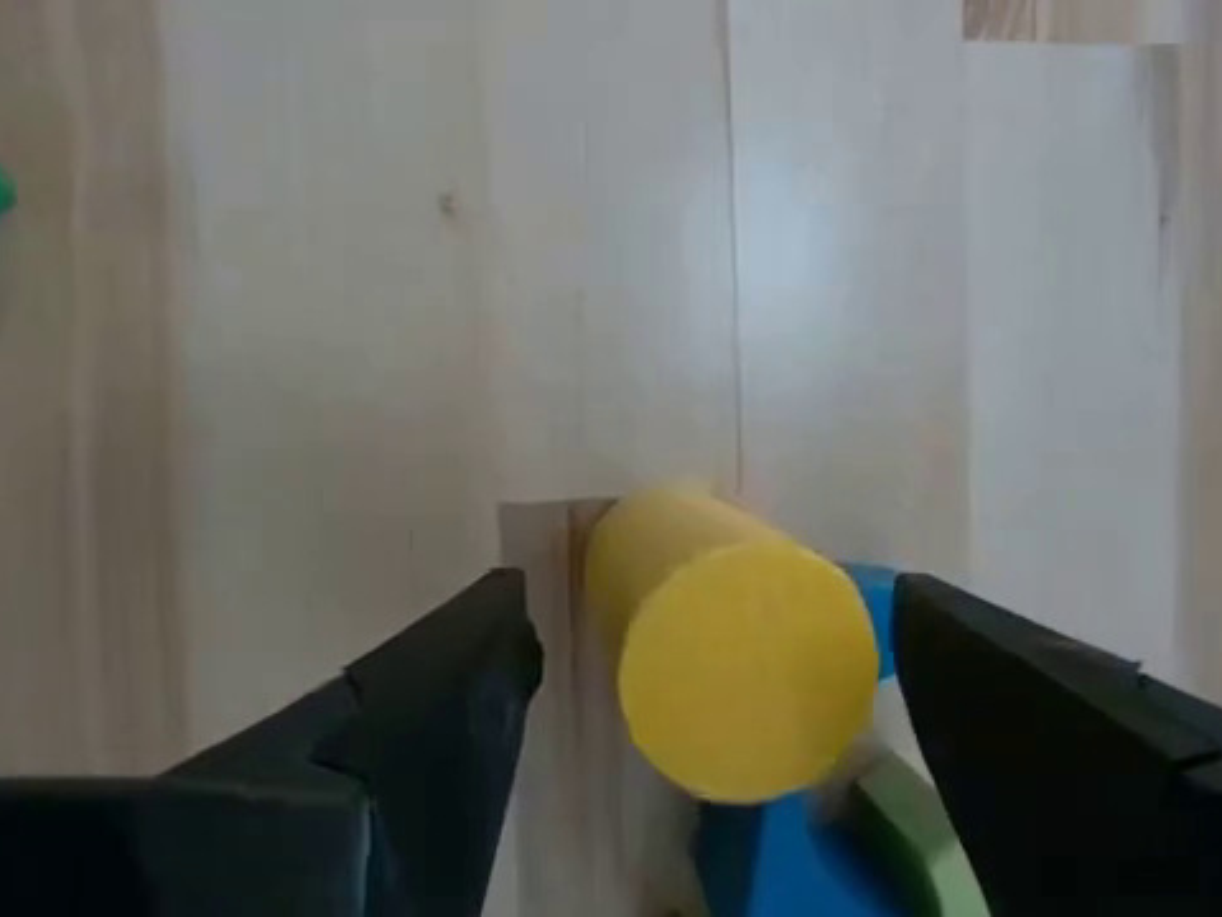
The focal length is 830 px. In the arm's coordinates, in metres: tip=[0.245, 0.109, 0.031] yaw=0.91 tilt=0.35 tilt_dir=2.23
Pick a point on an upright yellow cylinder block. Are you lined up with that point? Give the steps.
Upright yellow cylinder block: pixel (729, 640)
Spot straight below the gripper: (722, 605)
Offset right in the image ≈ -0.003 m
Offset up in the image ≈ 0.001 m
Image right, in the arm's axes = (cos(yaw), sin(yaw)) = (cos(0.91), sin(0.91)) = (0.614, 0.790)
Image up, in the arm's axes = (-sin(yaw), cos(yaw)) = (-0.790, 0.614)
Move = offset right × image right + offset up × image up = -0.003 × (0.614, 0.790) + 0.001 × (-0.790, 0.614) = (-0.003, -0.002) m
Target = tip + move = (0.245, 0.109) + (-0.003, -0.002) = (0.242, 0.107) m
Distance to move = √((-0.003)² + (-0.002)²) = 0.004 m
Lined up (within 0.02 m)? 0.004 < 0.02, so yes
